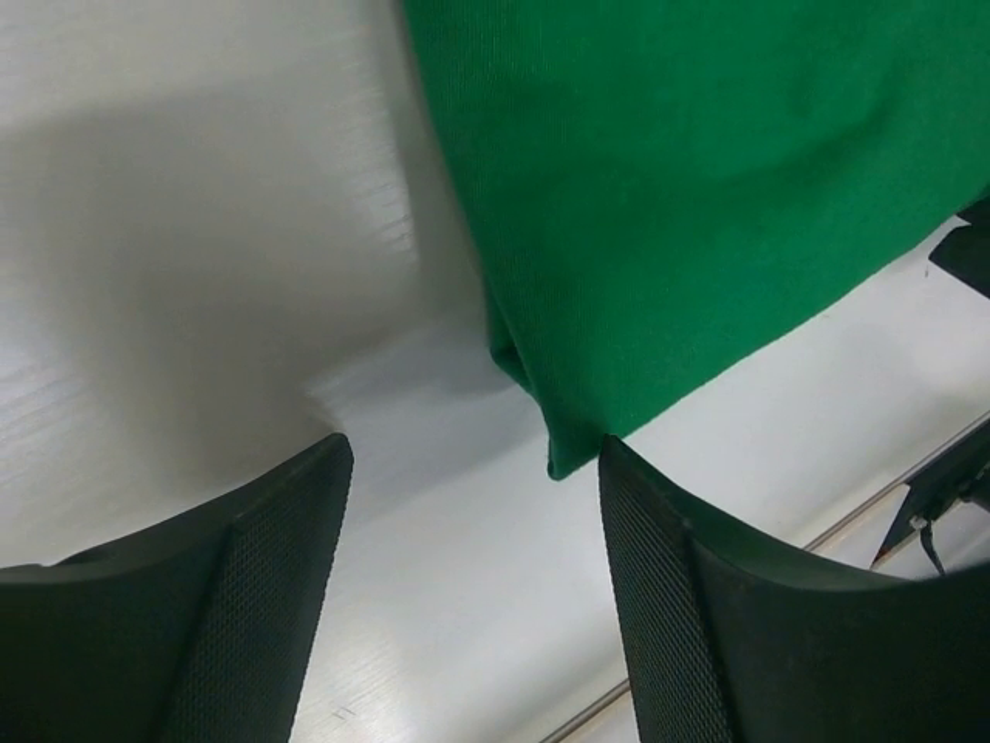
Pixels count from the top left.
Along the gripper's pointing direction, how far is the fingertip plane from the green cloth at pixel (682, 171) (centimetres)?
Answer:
around 4.8 centimetres
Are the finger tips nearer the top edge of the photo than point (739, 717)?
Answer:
yes
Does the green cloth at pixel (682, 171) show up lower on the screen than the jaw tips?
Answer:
no
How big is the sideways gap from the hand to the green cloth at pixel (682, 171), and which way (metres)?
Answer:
0.051 metres to the right
